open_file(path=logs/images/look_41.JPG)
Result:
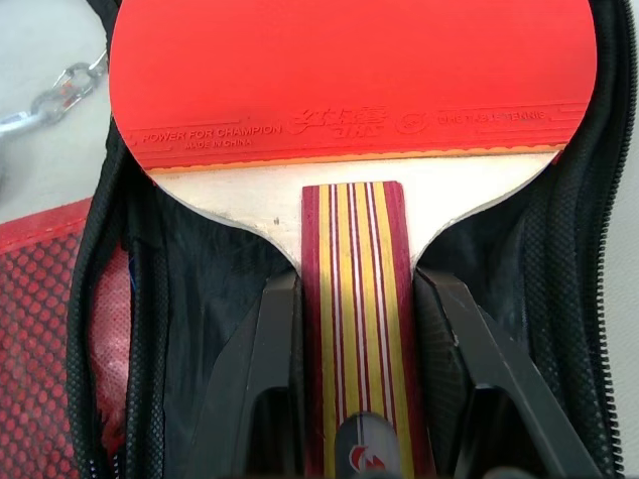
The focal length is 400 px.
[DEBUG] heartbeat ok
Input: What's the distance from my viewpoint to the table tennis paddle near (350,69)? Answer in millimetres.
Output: 108mm
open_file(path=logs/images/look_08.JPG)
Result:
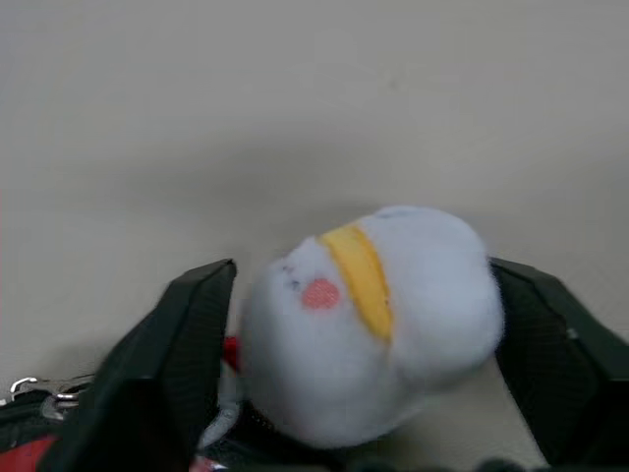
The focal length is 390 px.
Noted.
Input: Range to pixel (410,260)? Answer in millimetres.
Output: 80mm
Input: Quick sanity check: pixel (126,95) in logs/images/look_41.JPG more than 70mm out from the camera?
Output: Yes
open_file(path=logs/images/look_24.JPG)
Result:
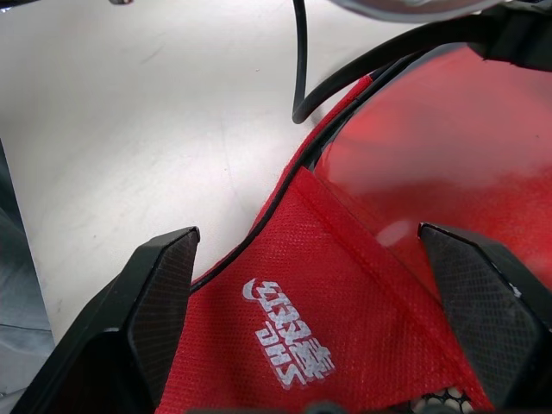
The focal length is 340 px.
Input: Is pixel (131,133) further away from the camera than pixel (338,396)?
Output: Yes
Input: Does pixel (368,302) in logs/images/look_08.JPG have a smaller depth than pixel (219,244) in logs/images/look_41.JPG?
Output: Yes
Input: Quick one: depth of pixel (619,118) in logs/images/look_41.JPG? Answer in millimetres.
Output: 125mm
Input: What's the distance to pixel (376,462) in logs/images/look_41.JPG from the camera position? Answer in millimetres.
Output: 69mm
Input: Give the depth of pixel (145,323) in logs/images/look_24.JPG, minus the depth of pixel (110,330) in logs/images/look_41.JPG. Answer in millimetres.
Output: -52mm
